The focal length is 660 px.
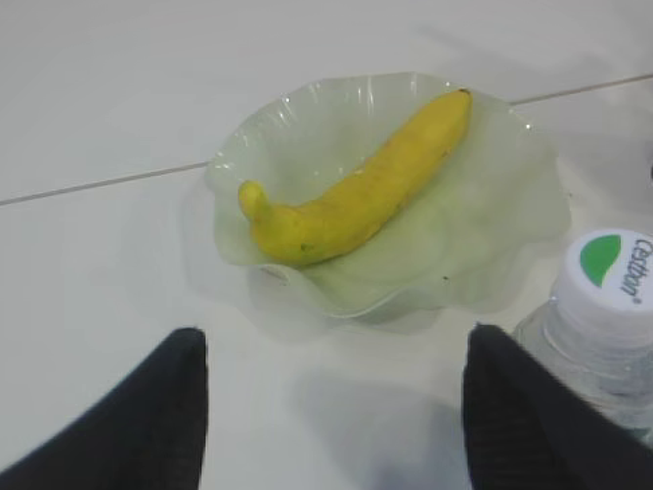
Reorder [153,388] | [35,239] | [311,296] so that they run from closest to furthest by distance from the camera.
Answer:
1. [153,388]
2. [311,296]
3. [35,239]

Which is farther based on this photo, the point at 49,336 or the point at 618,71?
the point at 618,71

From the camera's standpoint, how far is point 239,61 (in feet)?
1.970

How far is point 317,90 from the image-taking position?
0.468 meters

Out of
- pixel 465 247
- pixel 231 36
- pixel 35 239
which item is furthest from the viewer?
pixel 231 36

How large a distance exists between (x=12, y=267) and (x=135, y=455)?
403 mm

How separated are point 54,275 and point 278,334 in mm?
159

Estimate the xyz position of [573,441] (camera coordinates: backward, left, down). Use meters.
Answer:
(-0.083, -0.030, 0.024)

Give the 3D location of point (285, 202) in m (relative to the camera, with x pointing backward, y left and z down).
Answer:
(-0.454, 0.028, -0.030)

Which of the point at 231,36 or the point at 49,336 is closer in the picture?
the point at 49,336

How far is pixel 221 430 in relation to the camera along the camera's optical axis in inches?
13.84

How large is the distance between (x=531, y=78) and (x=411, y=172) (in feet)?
0.647

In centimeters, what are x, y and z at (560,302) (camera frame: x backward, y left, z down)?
(-19.1, -6.7, 1.6)

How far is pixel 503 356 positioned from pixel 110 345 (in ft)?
1.079

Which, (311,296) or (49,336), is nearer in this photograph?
(311,296)

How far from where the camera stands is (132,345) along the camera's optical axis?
39.2 centimetres

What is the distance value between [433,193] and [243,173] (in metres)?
0.130

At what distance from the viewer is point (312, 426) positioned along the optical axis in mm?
350

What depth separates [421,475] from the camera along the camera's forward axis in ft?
1.078

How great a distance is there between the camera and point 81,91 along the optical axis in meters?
0.579

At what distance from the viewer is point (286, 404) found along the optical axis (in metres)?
0.359

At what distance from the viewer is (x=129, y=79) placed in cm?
58.8

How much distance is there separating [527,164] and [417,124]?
0.246 ft
